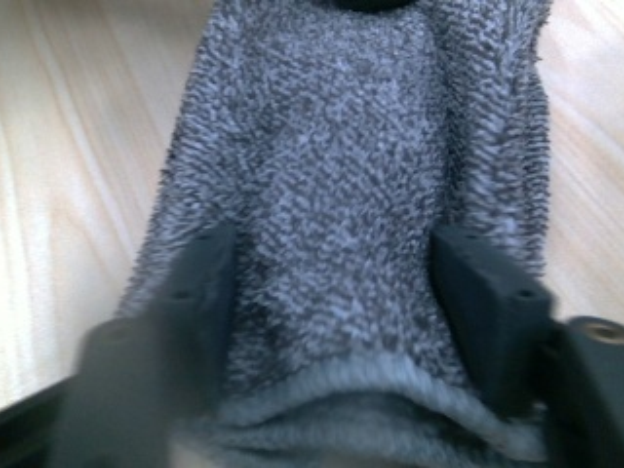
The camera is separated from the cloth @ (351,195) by 3.6 inches.
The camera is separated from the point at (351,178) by 3.7 inches.
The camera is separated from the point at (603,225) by 4.8 inches.
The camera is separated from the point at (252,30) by 4.6 inches.
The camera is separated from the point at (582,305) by 4.4 inches.
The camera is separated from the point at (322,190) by 3.7 inches.
